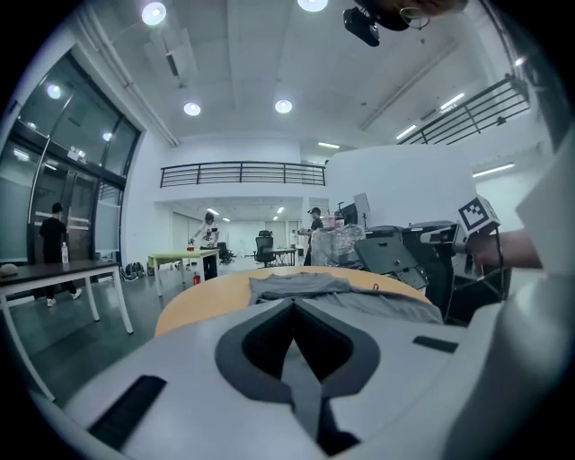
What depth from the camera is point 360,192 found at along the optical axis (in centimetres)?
303.3

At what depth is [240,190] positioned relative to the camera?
13.587 feet

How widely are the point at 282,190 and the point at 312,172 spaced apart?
4.799 feet

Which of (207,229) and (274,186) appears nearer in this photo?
(207,229)

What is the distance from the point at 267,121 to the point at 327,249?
213.38 inches

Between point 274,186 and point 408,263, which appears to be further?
point 274,186

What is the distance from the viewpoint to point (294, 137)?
4745mm

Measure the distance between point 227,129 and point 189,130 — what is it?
5.037ft

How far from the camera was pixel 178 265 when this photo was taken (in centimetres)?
438.4

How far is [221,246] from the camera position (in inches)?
267.37

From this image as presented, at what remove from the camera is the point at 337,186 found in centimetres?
403.3

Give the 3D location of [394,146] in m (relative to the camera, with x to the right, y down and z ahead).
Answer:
(1.947, -1.580, 1.917)

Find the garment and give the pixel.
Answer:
[305,286]

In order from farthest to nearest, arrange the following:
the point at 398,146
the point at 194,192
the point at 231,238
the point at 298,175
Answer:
the point at 231,238
the point at 298,175
the point at 194,192
the point at 398,146

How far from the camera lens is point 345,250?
140.5 centimetres

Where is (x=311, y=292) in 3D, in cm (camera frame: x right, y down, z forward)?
(7.9, 22.9, 48.1)

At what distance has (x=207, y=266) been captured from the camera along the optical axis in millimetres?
2725

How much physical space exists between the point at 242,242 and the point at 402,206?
7.652m
